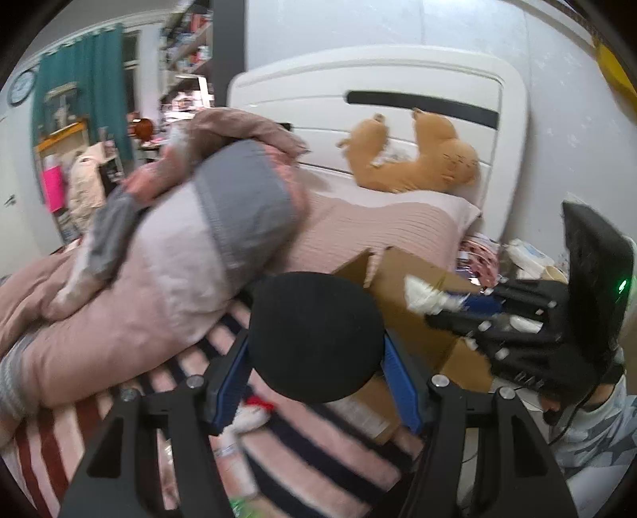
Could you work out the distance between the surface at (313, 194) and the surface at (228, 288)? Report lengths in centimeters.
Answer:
Around 41.3 centimetres.
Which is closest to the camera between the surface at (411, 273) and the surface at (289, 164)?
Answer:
The surface at (411, 273).
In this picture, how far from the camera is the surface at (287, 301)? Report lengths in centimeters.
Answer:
Around 11.3 centimetres.
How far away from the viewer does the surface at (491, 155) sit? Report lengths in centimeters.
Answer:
Around 49.9 centimetres.
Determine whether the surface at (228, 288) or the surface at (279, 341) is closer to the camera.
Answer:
The surface at (279, 341).
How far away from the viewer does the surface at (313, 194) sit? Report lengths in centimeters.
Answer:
Around 71.1 centimetres.
